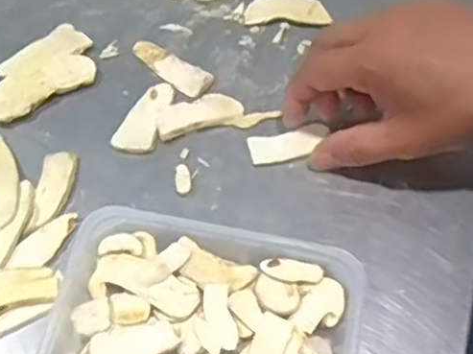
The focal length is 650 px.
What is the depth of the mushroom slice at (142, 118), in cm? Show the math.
Edge pixels: (169, 85), (124, 152)
Physical size ≈ 5.3 cm
Apparent size = √((169 - 124)² + (152 - 85)²) = 81 px
Distance = focal length × physical size / apparent size = 650 × 5.3 / 81 = 42.5 cm
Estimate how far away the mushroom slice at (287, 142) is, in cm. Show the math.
Edge pixels: (248, 150), (329, 132)
Physical size ≈ 5.3 cm
Apparent size = √((329 - 248)² + (150 - 132)²) = 83 px
Distance = focal length × physical size / apparent size = 650 × 5.3 / 83 = 41.5 cm
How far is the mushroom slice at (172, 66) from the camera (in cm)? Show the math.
Edge pixels: (133, 49), (207, 90)
Physical size ≈ 5.9 cm
Apparent size = √((207 - 133)² + (90 - 49)²) = 85 px
Distance = focal length × physical size / apparent size = 650 × 5.9 / 85 = 45.1 cm
